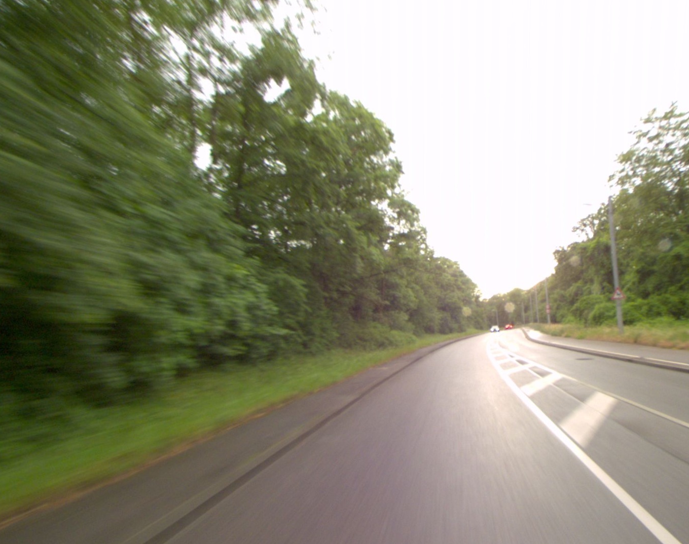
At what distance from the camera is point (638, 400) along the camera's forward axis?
819cm

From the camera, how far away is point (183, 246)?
37.9ft

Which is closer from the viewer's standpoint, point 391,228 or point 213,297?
point 213,297

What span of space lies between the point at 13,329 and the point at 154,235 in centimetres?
332

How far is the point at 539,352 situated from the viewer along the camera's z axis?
78.7ft

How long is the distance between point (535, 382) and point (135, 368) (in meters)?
9.68

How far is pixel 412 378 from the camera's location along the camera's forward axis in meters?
15.3

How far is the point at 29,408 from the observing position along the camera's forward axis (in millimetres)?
8042

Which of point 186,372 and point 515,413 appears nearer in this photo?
point 515,413

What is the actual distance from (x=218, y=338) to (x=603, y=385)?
10.1 meters

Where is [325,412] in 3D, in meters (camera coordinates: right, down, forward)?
(-0.32, 2.81, 9.26)

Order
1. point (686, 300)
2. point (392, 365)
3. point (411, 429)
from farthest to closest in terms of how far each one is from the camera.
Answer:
point (686, 300) → point (392, 365) → point (411, 429)

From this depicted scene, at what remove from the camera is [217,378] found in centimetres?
1408

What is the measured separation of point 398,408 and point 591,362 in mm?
11527

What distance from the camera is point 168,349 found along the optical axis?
33.8 ft

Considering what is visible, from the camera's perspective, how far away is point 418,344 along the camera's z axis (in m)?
33.8

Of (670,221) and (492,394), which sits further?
(670,221)

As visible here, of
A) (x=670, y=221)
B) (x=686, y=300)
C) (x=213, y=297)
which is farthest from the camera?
(x=670, y=221)

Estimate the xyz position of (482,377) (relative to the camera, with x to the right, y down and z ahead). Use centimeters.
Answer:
(459, 343, 1434)

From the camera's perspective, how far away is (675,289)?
29.4 metres

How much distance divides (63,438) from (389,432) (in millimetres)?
4956

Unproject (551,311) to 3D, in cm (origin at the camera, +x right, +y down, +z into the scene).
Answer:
(3336, 607, 6858)

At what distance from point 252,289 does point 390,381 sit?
5525mm
